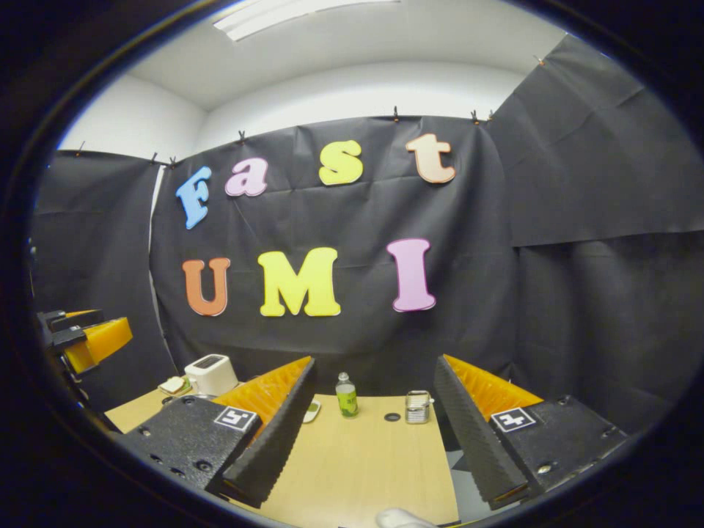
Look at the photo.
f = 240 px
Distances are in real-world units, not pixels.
Now find how far the spot at (403, 321) is from the spot at (499, 197). -> 72.2 cm
How far apart are the spot at (220, 312) and the spot at (414, 220) in real space, point to point? -> 96.8 cm
Straight-line distance, the spot at (486, 223) to the spot at (481, 166)? -> 31.2 cm
Report the depth value at the spot at (220, 312). -> 94.0 cm
Which object lies further away from the lens, the spot at (323, 113) or the spot at (403, 321)? -> the spot at (323, 113)
How far is the spot at (414, 220) from where the picture was taken? -> 90.5 cm
How far from the camera would you say the spot at (481, 166) is? -> 84.9 cm
